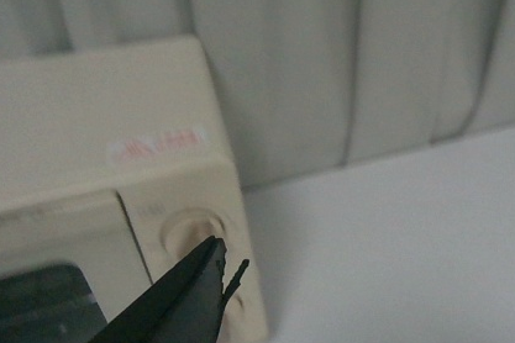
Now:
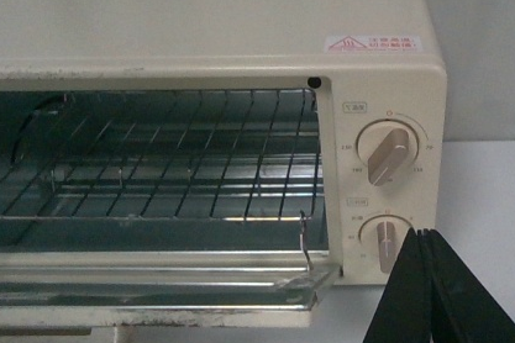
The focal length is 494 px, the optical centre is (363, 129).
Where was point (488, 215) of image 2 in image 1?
[317, 250]
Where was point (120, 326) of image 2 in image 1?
out of view
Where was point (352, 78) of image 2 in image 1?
[140, 185]
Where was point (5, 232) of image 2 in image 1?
out of view
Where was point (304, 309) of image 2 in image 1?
out of view
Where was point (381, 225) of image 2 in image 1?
hidden
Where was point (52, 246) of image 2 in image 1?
out of view
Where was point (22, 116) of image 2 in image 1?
out of view
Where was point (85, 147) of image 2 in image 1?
out of view
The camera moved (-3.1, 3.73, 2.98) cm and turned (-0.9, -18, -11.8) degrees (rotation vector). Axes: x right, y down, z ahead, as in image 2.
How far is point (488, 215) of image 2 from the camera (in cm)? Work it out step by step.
Match in image 1: (317, 250)
Lens distortion: small
Corrected for the turn = (317, 250) rotated by (0.9, 18, 11.8) degrees = (449, 247)
Parallax in x = 449 - 488 = -39 px
Pixels from centre = 449 - 363 = 86 px
Depth = (focal length * move right - pixels from centre * move ahead) / parallax = (494 * (-3.1) - 86 * 2.98) / (-39) = (-1531.4 - 256.28) / (-39) = -1787.68 / (-39) = 45.8 cm
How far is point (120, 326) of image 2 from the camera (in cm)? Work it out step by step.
Match in image 1: out of view, so can't triangulate
Depth ~ 19.8 cm
